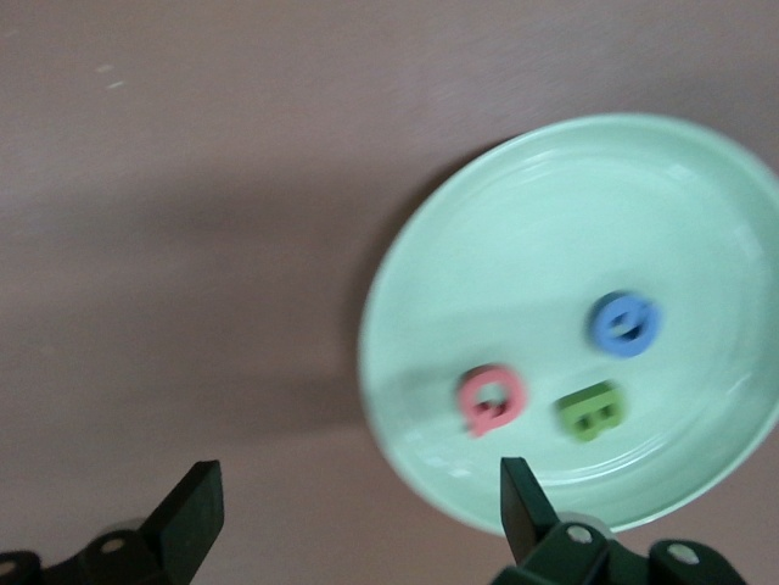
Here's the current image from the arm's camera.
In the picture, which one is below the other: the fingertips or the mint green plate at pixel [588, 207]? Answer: the fingertips
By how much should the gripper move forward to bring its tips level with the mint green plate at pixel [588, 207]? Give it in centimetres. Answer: 5.5
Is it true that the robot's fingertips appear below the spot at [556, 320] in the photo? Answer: yes
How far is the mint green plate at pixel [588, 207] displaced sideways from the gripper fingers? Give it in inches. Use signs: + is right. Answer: +3.9
